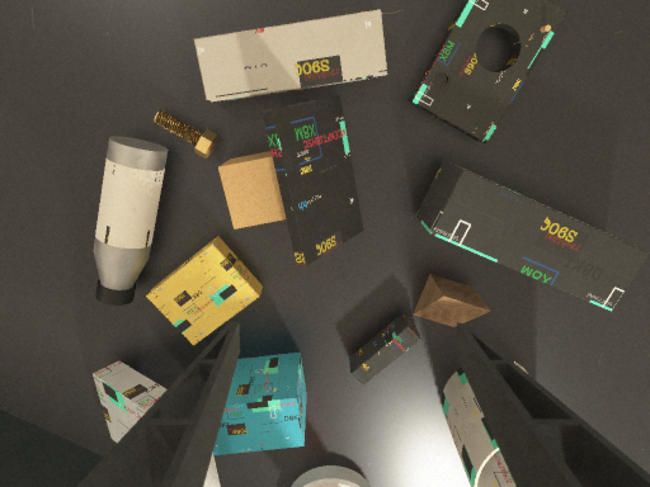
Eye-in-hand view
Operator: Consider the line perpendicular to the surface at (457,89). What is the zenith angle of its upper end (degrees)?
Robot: 0 deg
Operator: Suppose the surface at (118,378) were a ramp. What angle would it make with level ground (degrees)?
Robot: 90 deg
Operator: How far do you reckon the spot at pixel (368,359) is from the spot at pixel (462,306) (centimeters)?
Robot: 9.4 cm
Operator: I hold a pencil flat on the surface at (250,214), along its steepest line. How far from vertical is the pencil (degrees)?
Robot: 90 deg
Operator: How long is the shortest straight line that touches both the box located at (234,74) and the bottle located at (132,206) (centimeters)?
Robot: 5.2 cm
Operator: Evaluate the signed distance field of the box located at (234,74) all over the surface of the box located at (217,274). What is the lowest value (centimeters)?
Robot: 11.0 cm
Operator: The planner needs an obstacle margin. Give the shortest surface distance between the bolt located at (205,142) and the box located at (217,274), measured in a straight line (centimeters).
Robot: 6.7 cm
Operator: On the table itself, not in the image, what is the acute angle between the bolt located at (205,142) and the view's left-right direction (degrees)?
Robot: 30 deg
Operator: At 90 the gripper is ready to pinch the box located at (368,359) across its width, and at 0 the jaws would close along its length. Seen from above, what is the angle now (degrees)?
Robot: 44 deg
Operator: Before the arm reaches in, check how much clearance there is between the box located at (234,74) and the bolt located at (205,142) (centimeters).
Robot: 2.1 cm
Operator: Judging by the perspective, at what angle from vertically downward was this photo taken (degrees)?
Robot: 17 deg
